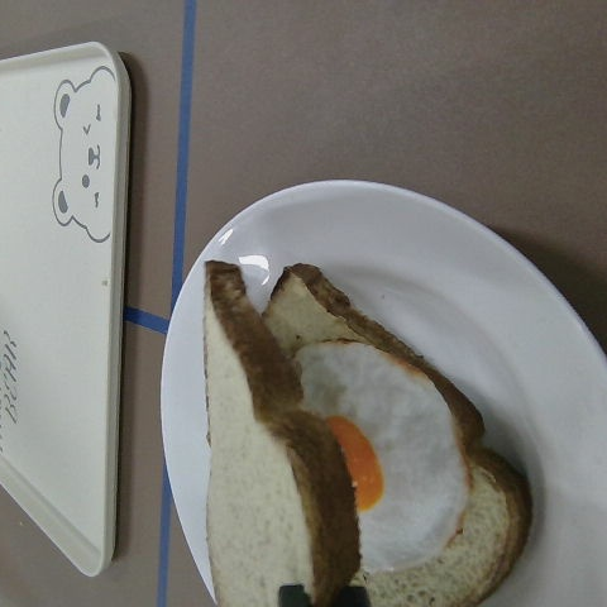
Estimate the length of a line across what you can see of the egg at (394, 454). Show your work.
Actual size ~ 8.1 cm
Edges: (354, 343), (431, 557)
Size in pixels = sqrt((431 - 354)**2 + (557 - 343)**2) = 227 px
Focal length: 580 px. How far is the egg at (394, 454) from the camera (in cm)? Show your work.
Depth = focal length * actual size / size in pixels = 580 * 8.1 / 227 = 20.7 cm
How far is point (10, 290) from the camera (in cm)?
52.5
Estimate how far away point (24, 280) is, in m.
0.501
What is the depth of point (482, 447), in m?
0.206
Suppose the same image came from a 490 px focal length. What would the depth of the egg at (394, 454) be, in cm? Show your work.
Depth = focal length * actual size / size in pixels = 490 * 8.1 / 227 = 17.5 cm
